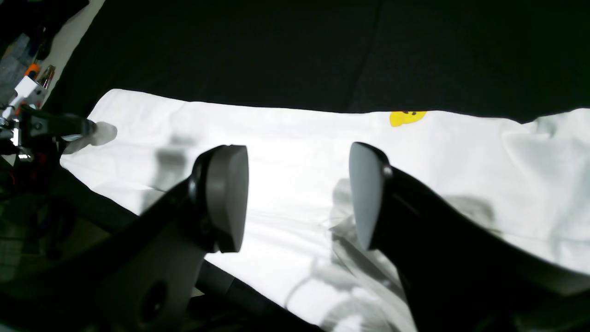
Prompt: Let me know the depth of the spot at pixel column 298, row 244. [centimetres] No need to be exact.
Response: Around 26 centimetres.

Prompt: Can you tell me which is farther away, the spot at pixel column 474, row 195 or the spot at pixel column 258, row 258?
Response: The spot at pixel column 258, row 258, it's more distant.

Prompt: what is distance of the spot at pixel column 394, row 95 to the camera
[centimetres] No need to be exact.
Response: 28 centimetres from the camera.

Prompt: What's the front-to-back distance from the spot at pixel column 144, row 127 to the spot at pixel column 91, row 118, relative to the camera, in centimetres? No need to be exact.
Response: 7 centimetres behind.

